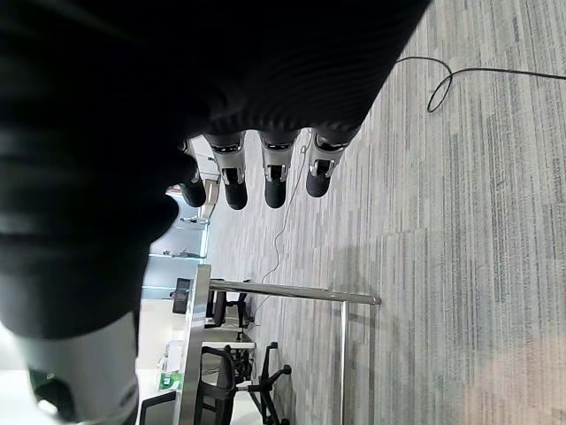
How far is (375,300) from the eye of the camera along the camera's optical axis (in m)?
1.197

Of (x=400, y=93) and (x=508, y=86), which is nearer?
(x=508, y=86)

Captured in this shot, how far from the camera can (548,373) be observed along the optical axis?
600mm

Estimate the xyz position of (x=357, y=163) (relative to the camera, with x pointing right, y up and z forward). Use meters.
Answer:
(0.459, 0.327, 1.461)

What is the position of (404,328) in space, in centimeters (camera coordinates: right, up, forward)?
(50.1, -37.9, 104.4)

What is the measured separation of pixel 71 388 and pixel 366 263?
1.338m

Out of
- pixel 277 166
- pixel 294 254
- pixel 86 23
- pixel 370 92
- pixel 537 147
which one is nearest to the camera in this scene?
pixel 86 23

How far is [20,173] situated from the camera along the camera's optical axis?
4.7 cm

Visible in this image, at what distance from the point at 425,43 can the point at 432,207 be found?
2.206 feet

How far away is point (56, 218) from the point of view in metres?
0.047

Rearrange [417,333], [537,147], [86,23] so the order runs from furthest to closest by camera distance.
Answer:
1. [417,333]
2. [537,147]
3. [86,23]

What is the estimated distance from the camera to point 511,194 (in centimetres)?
74.0

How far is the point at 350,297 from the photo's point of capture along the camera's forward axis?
3.602ft

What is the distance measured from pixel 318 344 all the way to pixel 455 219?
3.369ft

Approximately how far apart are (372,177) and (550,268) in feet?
2.579

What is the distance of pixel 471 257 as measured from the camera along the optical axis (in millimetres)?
829

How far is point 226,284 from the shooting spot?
84.7cm

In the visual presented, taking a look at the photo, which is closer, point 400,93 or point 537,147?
point 537,147

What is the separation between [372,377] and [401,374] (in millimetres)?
181

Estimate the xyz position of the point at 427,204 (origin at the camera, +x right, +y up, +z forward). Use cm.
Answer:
(57.0, 7.6, 101.4)

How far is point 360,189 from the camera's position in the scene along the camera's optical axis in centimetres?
141.6

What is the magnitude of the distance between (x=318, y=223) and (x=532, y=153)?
1.168 metres

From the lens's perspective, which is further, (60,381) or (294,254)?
(294,254)
